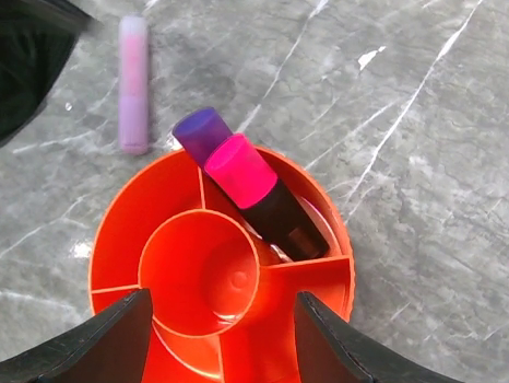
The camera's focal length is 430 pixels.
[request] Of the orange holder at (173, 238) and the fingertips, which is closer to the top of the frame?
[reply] the orange holder at (173, 238)
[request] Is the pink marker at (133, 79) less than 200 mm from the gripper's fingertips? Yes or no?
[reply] no
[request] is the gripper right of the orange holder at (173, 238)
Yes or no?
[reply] yes
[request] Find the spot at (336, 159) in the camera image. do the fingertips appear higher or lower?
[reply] lower
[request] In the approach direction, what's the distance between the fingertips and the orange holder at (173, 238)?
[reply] 7.2 cm
